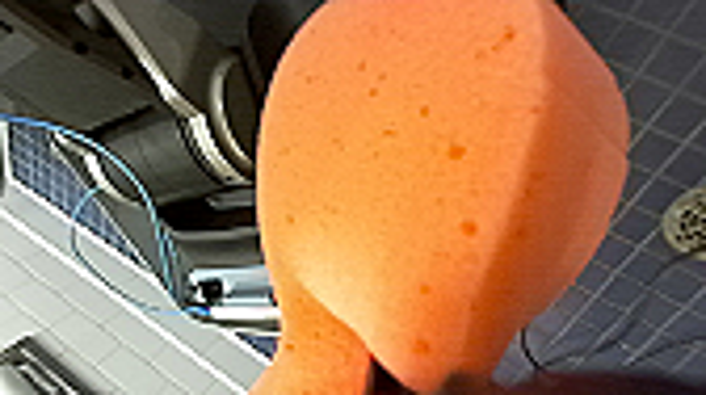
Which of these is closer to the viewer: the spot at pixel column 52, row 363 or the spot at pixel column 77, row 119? the spot at pixel column 77, row 119
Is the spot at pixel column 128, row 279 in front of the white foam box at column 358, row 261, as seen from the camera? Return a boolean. no white foam box in this image
